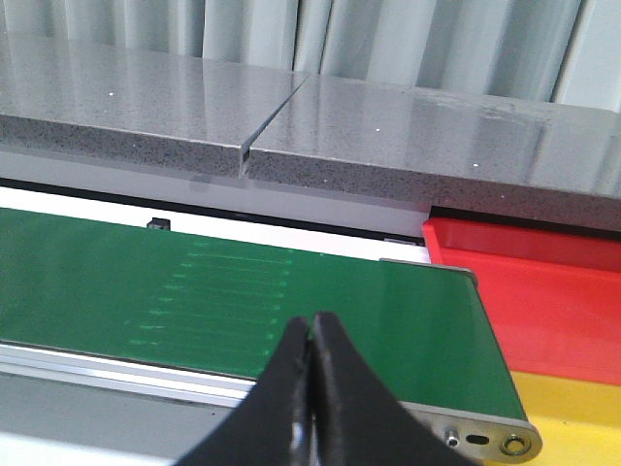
Compute the distance from the fingertips to the yellow tray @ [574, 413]. (Unit: mm) Just the number. Answer: 314
